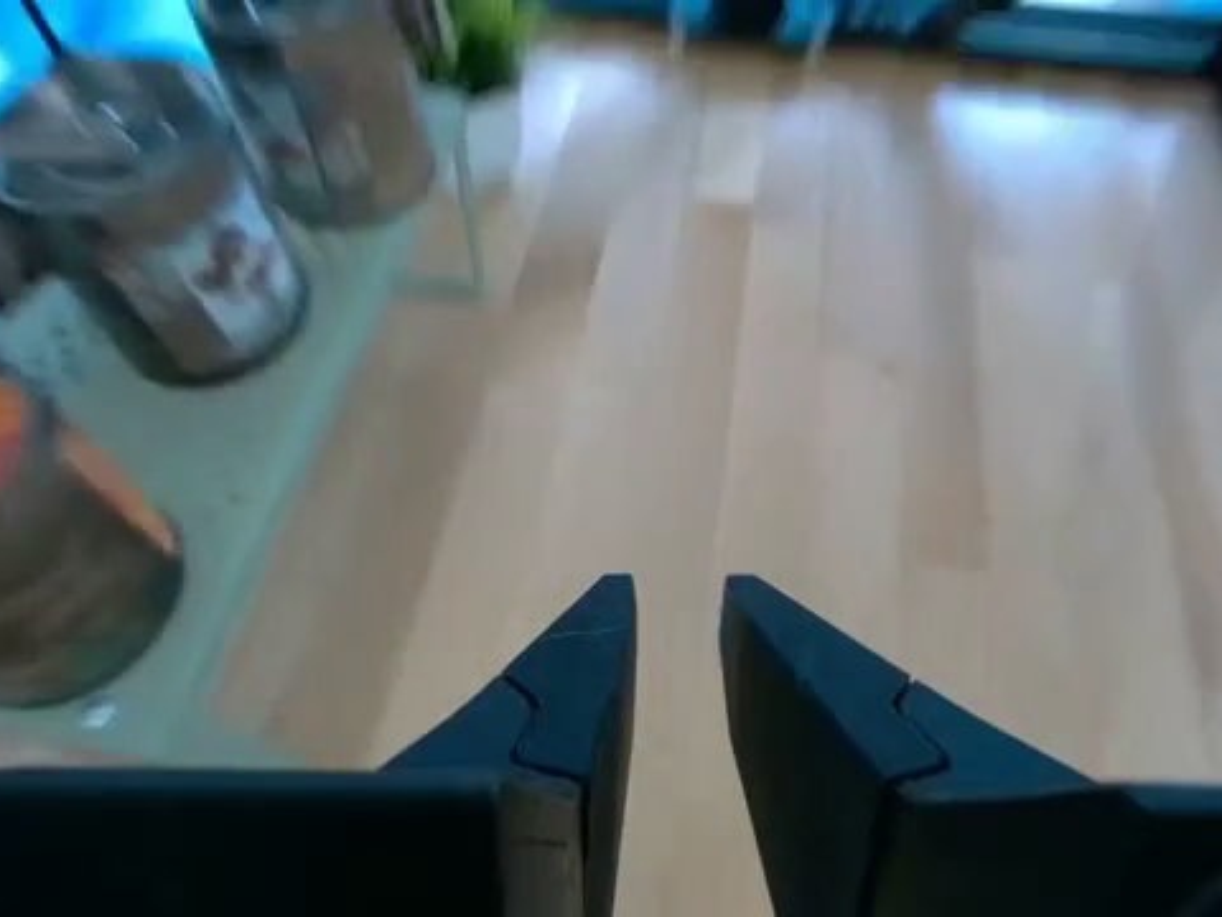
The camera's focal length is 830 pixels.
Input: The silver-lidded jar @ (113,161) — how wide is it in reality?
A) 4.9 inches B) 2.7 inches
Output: B) 2.7 inches
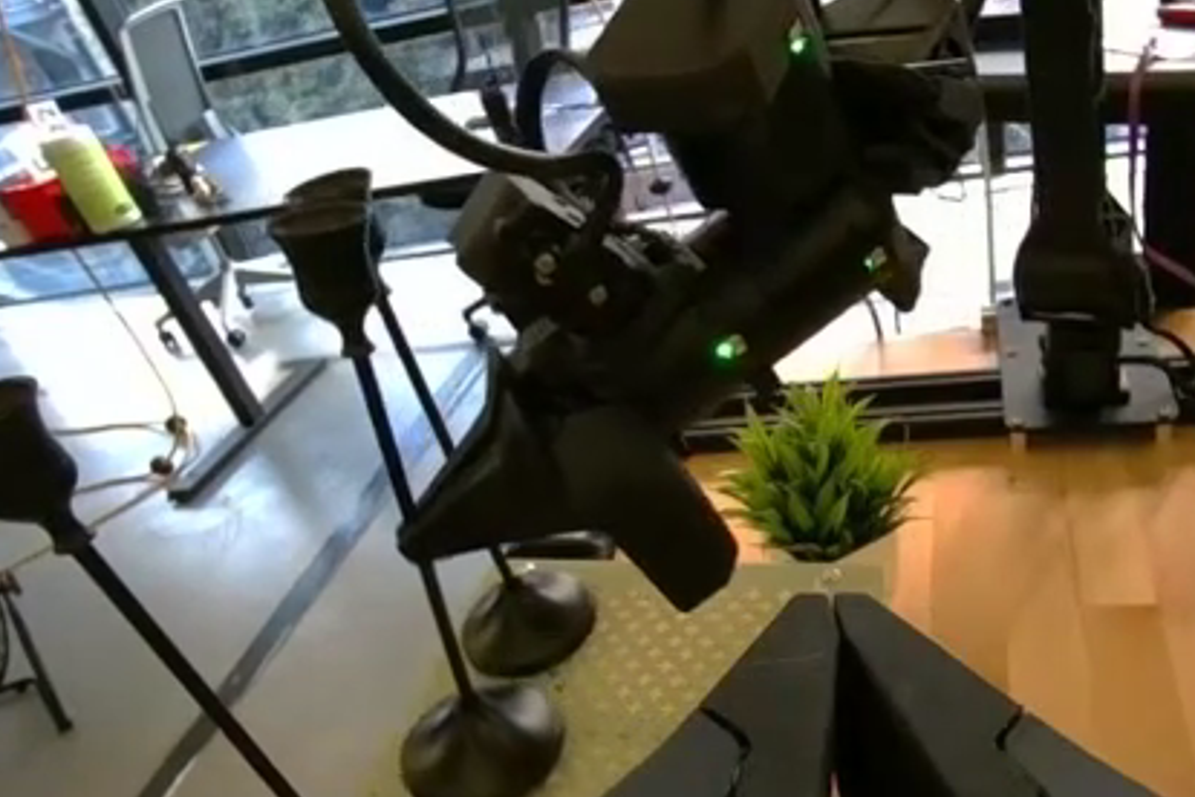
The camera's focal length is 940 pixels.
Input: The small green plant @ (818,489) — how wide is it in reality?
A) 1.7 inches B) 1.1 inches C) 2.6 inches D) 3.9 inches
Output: D) 3.9 inches
